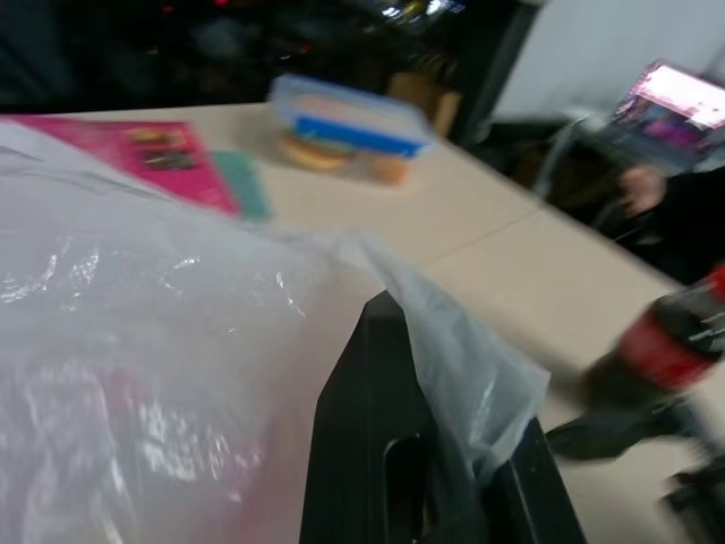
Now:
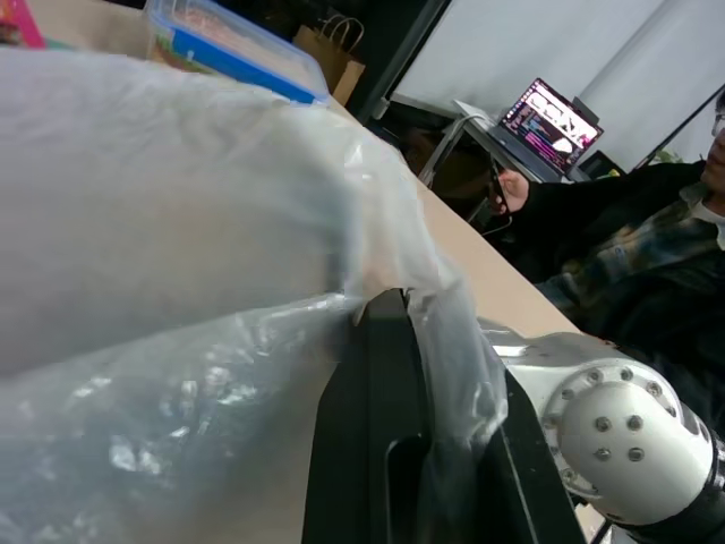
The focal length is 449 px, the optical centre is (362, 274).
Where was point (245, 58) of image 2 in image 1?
[355, 126]
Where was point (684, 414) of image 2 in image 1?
out of view
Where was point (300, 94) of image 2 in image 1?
[405, 147]
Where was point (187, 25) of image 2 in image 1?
[306, 110]
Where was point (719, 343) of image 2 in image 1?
out of view
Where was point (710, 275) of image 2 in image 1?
out of view
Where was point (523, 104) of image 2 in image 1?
[634, 97]
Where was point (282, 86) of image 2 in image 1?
[389, 144]
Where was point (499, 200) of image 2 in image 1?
[623, 203]
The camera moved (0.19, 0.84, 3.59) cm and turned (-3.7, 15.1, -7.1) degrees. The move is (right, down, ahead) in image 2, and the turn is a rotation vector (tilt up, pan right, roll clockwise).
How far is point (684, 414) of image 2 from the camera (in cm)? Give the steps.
Same point in image 1: out of view, so can't triangulate
Estimated depth: about 18.1 cm
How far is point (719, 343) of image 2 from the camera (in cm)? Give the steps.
Same point in image 1: out of view, so can't triangulate
Estimated depth: about 79.6 cm
